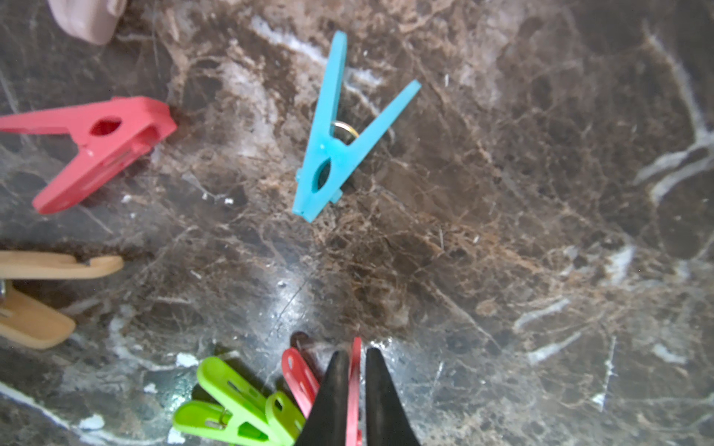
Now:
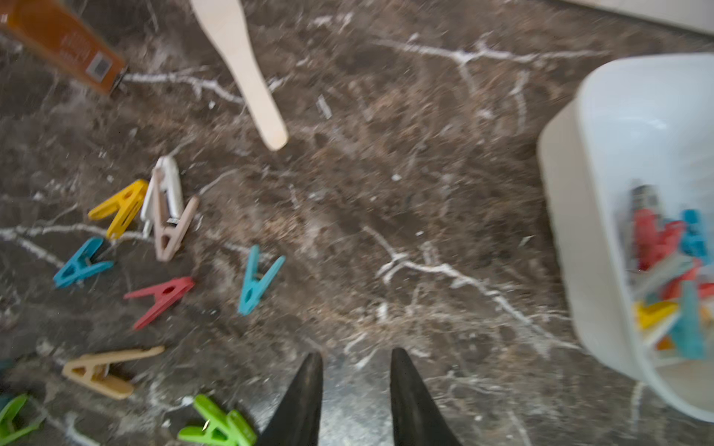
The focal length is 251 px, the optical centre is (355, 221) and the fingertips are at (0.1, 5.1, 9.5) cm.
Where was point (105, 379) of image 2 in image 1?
[8, 303]
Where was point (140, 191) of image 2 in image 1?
out of view
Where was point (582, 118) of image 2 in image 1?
out of view
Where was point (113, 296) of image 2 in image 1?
out of view
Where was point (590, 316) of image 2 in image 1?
out of view
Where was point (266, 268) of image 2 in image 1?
[364, 112]
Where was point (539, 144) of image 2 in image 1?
out of view
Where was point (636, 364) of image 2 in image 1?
out of view
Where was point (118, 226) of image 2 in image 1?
out of view
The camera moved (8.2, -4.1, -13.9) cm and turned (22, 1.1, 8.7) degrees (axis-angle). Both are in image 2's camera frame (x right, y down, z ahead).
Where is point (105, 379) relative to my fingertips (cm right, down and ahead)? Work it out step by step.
Same point in image 1: (8, 303)
Lens distortion: small
Corrected for the turn = (8, 303) rotated by (-22, -1.1, -8.7) degrees = (-88, 517)
Shift in x = -88 - 105 = -193 px
Pixels from centre = -88 - 355 = -443 px
Depth = (focal length * move right - pixels from centre * move ahead) / shift = (251 * 8.2 - (-443) * (-13.9)) / (-193) = (2058.2 - 6157.7) / (-193) = -4099.5 / (-193) = 21.2 cm
Right of the camera ≈ -21.2 cm
Down from the camera ≈ 12.5 cm
From the fingertips = (right, down, depth) - fingertips = (-21.2, 12.5, 21.2) - (0.1, 5.1, 9.5) = (-21.3, 7.4, 11.7) cm
Between the fingers? no
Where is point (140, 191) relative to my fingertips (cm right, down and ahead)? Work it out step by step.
Same point in image 1: out of view, so can't triangulate
Estimated depth ≈ 23.7 cm
Right of the camera ≈ -20.4 cm
Down from the camera ≈ -2.7 cm
From the fingertips = (right, down, depth) - fingertips = (-20.4, -2.7, 23.7) - (0.1, 5.1, 9.5) = (-20.5, -7.8, 14.2) cm
Between the fingers? no
